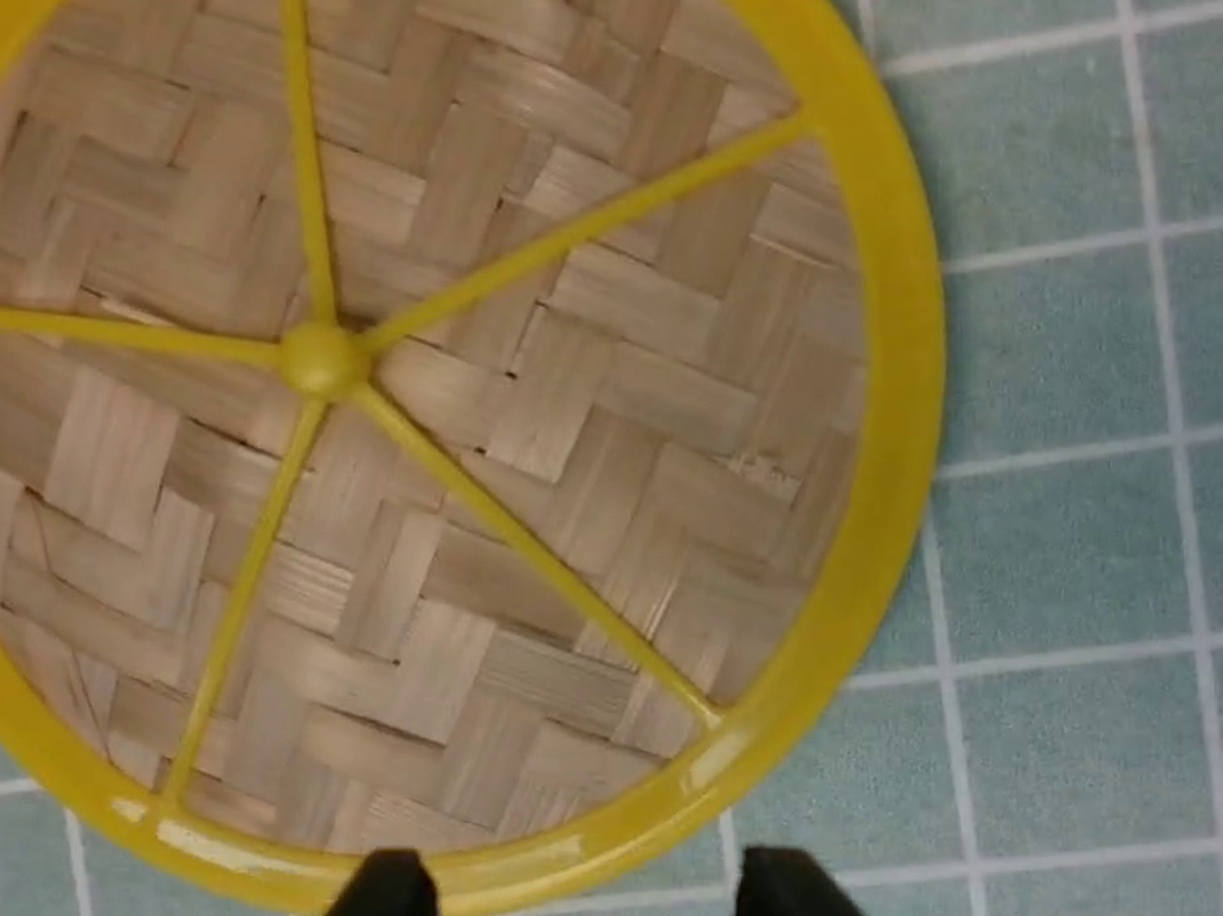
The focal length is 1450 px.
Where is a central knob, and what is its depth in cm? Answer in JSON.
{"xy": [325, 367], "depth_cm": 27.2}
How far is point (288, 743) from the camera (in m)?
0.291
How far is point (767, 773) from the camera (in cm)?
27.4
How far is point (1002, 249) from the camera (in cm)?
26.6
